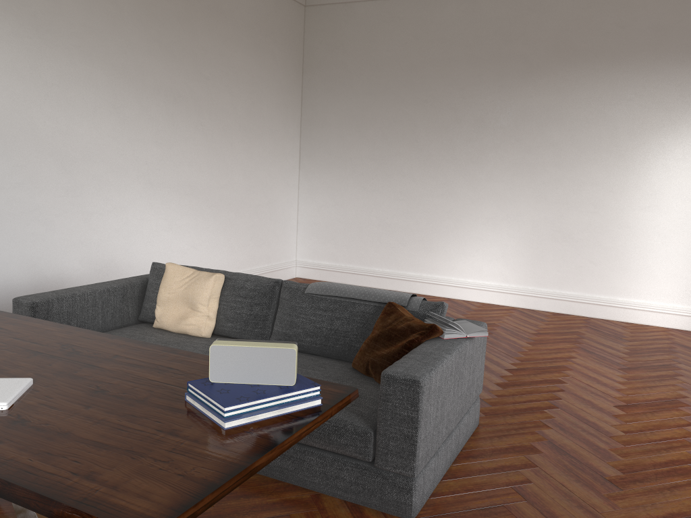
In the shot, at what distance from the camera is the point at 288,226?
8205mm

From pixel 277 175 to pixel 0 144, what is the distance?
3804mm

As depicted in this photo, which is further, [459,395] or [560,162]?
[560,162]

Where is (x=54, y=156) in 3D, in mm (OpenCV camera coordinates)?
(-2343, -930, 4826)

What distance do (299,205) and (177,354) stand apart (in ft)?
20.1

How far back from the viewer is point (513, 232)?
7124mm

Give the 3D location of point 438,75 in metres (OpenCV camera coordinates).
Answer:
(1.14, -2.40, 7.28)

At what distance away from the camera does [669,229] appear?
641cm

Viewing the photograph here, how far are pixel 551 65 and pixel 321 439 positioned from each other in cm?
558

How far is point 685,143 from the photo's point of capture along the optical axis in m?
6.24

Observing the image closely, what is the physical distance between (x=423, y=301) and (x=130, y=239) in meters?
3.32

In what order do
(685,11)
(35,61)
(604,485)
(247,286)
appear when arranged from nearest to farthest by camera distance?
(604,485) → (247,286) → (35,61) → (685,11)

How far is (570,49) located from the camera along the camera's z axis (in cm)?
661

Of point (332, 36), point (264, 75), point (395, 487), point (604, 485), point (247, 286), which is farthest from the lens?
point (332, 36)

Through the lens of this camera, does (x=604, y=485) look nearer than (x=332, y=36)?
Yes

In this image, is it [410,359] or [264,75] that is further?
[264,75]

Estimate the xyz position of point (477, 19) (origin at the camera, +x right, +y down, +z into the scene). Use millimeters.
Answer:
(1544, -2952, 7002)

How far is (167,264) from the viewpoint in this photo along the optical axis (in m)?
4.10

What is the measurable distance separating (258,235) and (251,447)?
20.0ft

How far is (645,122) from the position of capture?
6.38 meters

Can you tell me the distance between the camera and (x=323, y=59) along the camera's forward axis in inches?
312

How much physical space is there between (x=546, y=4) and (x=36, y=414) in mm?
6750

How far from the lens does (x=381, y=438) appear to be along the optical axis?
263cm
